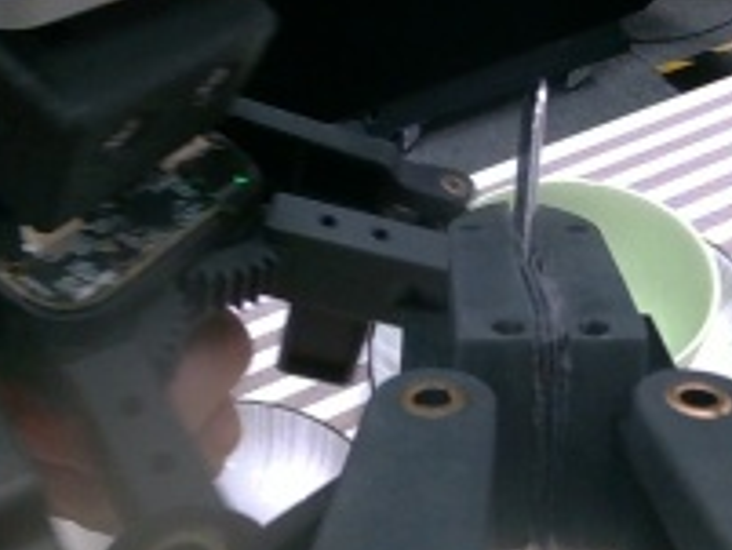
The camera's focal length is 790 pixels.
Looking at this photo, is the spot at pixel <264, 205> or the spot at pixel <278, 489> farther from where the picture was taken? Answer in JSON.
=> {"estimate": "spot at pixel <278, 489>"}
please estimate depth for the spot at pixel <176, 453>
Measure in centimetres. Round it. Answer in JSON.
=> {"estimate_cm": 12}
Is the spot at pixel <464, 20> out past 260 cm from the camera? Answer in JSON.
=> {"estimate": false}
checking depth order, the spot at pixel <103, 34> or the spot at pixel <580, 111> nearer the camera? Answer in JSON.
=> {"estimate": "spot at pixel <103, 34>"}
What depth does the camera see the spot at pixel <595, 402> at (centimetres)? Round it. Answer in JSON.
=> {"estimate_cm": 8}
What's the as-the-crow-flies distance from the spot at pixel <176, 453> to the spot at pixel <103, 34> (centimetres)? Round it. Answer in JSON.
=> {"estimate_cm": 6}
